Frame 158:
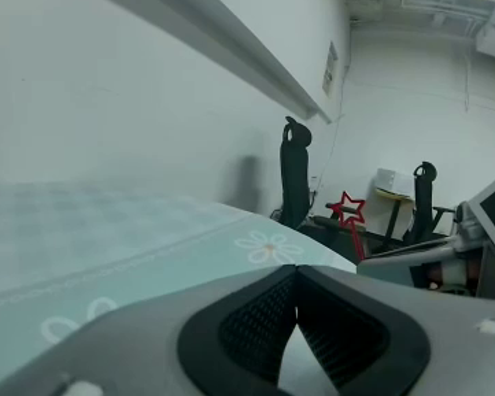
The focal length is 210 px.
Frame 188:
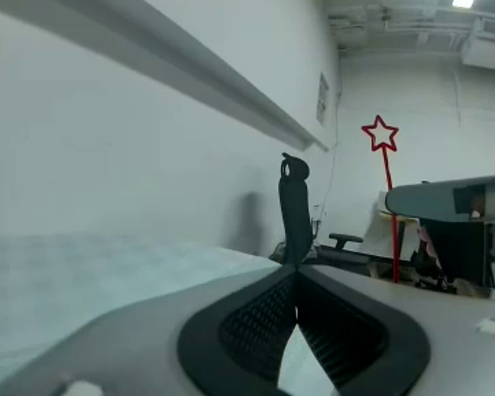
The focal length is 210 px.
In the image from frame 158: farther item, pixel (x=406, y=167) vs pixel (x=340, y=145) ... pixel (x=340, y=145)
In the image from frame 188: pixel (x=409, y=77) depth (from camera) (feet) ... 6.5
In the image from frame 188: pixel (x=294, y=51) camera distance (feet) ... 4.2
